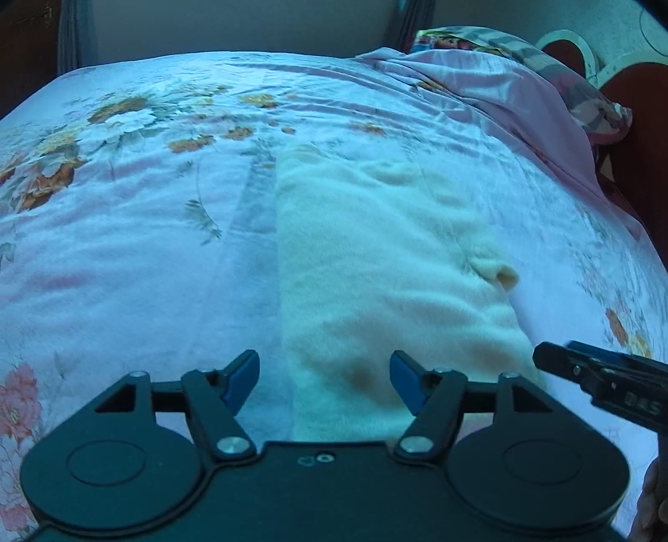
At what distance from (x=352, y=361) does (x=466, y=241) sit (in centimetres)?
15.9

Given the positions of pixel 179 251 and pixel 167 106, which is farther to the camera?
pixel 167 106

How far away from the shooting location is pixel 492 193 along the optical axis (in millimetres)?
385

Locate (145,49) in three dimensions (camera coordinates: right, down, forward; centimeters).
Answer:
(-98.1, -126.8, 110.6)

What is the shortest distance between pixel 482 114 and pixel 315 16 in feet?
4.226

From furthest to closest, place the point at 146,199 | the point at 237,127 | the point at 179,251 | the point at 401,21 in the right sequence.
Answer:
the point at 401,21, the point at 237,127, the point at 146,199, the point at 179,251

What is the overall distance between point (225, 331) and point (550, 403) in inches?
6.99

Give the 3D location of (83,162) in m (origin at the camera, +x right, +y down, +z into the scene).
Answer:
(-0.311, -0.154, 0.285)

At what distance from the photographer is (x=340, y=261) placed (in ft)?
0.687

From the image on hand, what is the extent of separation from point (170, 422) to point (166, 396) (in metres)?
0.076

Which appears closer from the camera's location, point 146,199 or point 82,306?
point 82,306

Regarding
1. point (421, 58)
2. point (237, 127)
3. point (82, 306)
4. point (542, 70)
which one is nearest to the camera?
point (82, 306)

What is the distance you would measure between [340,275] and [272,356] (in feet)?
0.221

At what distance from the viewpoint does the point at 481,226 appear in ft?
0.867

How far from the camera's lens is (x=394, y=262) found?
22.0 cm

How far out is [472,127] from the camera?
1.915 ft

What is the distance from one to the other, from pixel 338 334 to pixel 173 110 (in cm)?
45.4

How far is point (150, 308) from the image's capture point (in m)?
0.187

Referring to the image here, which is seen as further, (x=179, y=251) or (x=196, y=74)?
(x=196, y=74)

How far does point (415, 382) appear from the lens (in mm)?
110

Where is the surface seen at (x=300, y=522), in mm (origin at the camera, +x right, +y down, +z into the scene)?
(-4, 40, 41)

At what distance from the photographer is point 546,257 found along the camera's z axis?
0.321m

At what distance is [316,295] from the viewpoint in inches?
7.63
